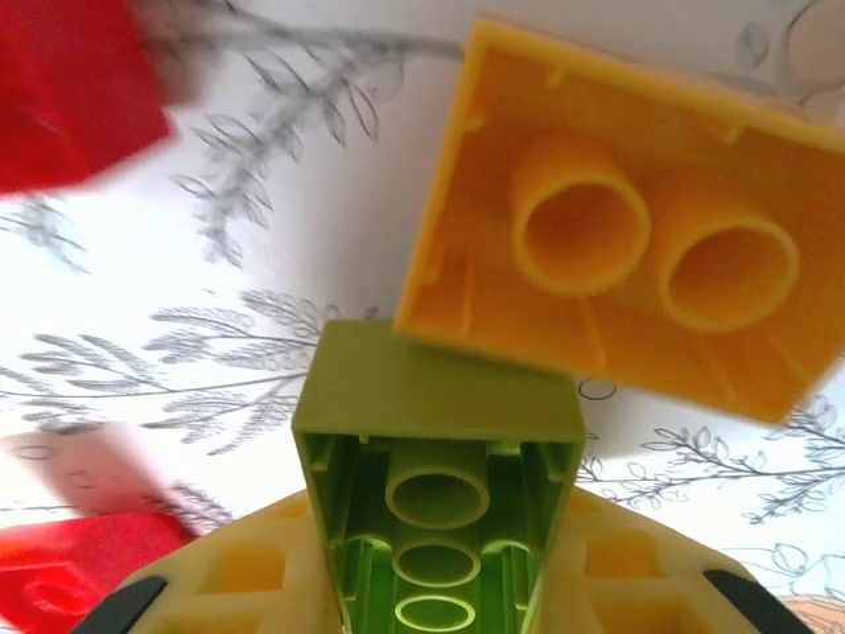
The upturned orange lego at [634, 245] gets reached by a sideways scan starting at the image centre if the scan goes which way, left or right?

right

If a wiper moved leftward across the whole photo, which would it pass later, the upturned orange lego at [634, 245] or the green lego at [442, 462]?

the green lego

